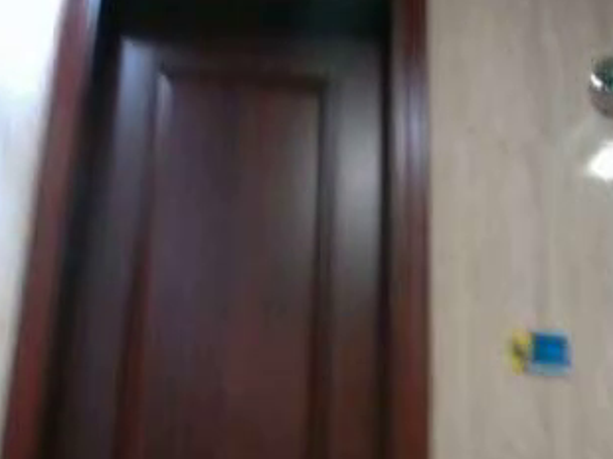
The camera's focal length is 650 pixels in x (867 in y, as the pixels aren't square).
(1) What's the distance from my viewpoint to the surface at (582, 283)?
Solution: About 4.5 ft.
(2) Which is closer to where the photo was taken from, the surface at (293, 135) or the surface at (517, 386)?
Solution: The surface at (517, 386).
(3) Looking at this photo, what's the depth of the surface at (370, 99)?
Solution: About 5.1 ft.
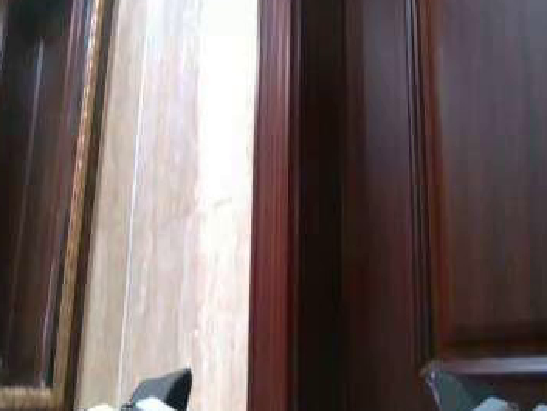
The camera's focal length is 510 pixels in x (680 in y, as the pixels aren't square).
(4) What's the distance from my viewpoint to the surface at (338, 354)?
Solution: About 2.3 ft.
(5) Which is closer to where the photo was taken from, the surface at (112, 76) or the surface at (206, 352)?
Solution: The surface at (206, 352).
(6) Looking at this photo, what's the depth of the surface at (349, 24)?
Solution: About 2.6 ft.
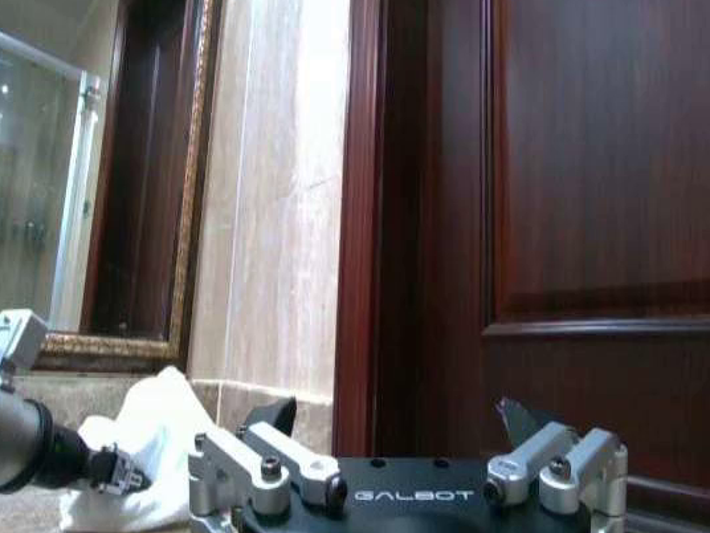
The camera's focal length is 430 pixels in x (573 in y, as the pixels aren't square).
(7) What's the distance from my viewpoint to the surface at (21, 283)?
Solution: About 6.9 ft.
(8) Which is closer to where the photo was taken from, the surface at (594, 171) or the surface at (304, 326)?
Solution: The surface at (594, 171).
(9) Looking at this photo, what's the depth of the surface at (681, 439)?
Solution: About 1.4 ft.
